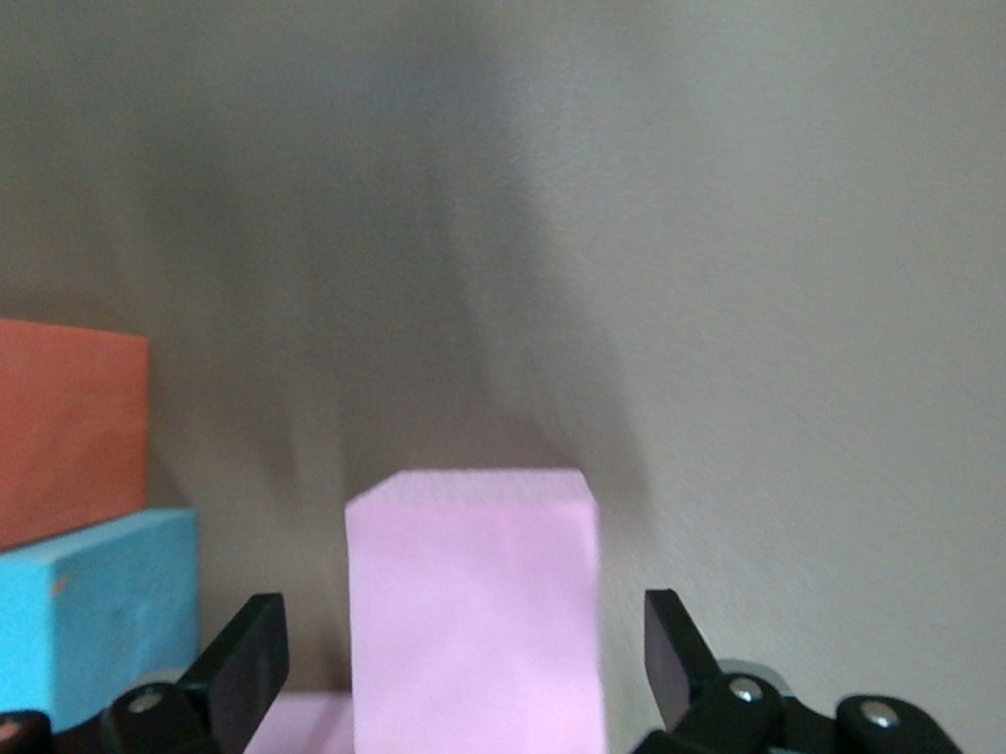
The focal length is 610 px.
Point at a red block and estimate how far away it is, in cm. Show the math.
Location: (71, 380)
Opposite edges: (74, 329), (74, 528)
Span in pixels = 528 − 329 = 199 px
Real span ≈ 5.8 cm
Distance from the camera = focal length × real span / span in pixels = 610 × 5.8 / 199 = 17.8 cm
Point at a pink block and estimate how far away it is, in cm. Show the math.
Location: (473, 564)
Opposite edges: (351, 618), (596, 609)
Span in pixels = √((596 − 351)² + (618 − 609)²) = 245 px
Real span ≈ 5.8 cm
Distance from the camera = focal length × real span / span in pixels = 610 × 5.8 / 245 = 14.4 cm
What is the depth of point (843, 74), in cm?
20.0
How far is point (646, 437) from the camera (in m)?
0.200
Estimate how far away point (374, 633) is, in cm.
14.2
